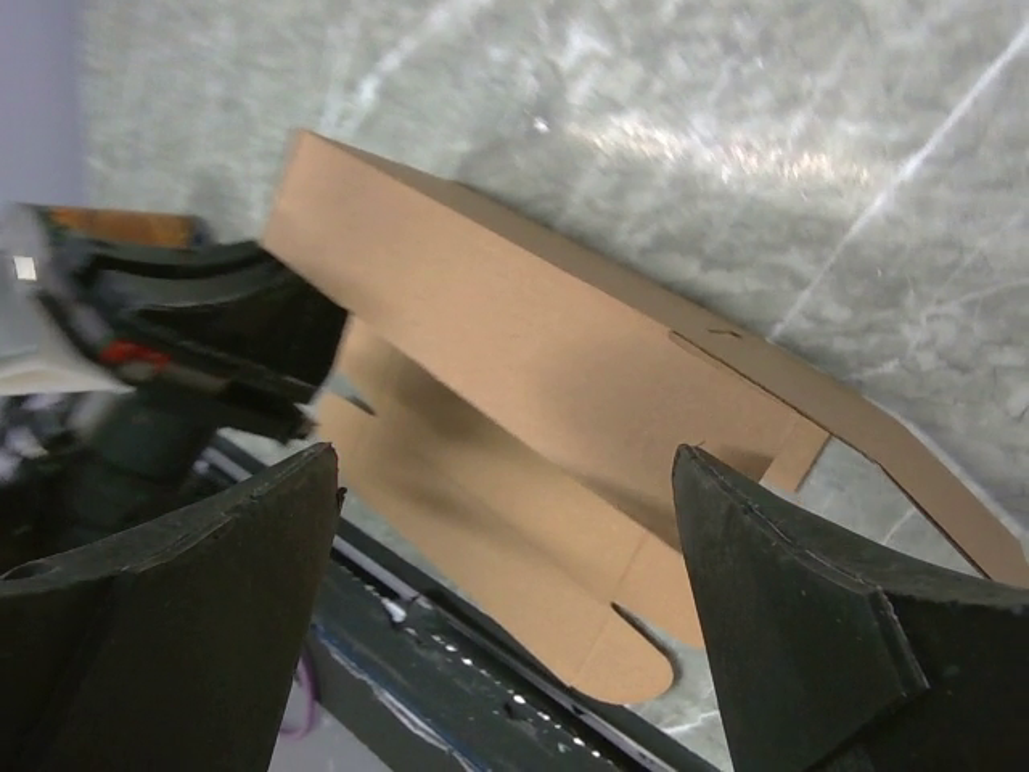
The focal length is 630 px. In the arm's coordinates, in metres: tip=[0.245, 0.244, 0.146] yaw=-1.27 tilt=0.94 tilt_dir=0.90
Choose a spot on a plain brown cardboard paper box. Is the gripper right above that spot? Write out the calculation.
Plain brown cardboard paper box: at (605, 370)
Where the gripper would land: (596, 430)
Error right in the image ≈ 0.002 m
Error up in the image ≈ 0.017 m
Image right, in the arm's axes = (cos(yaw), sin(yaw)) = (cos(-1.27), sin(-1.27)) = (0.296, -0.955)
Image up, in the arm's axes = (-sin(yaw), cos(yaw)) = (0.955, 0.296)
Move = error right × image right + error up × image up = 0.002 × (0.296, -0.955) + 0.017 × (0.955, 0.296) = (0.017, 0.003) m
New position = tip + move = (0.245, 0.244) + (0.017, 0.003) = (0.262, 0.247) m
Length of the move = √(0.017² + 0.003²) = 0.017 m
Lined up (within 0.02 m)? 0.017 < 0.02, so yes
